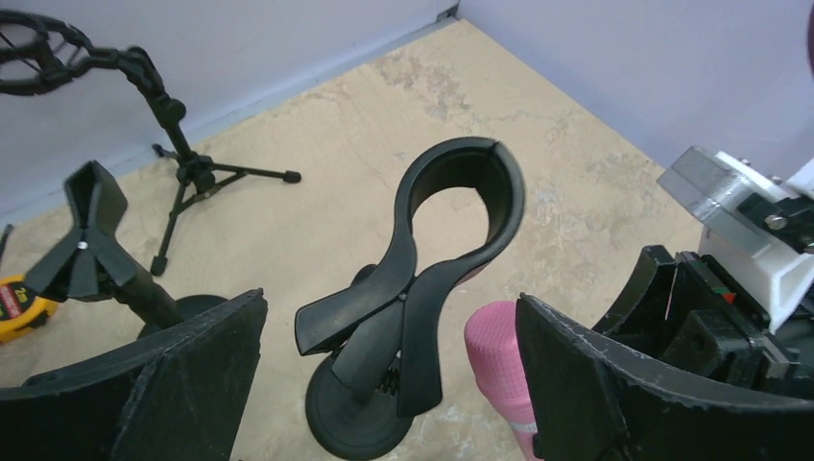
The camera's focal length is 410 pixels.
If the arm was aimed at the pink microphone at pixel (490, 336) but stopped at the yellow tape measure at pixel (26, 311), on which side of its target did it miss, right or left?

left

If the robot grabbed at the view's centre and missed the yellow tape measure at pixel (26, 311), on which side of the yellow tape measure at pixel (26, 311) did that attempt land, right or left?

right

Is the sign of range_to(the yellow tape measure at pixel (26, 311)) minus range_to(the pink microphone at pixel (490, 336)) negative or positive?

positive

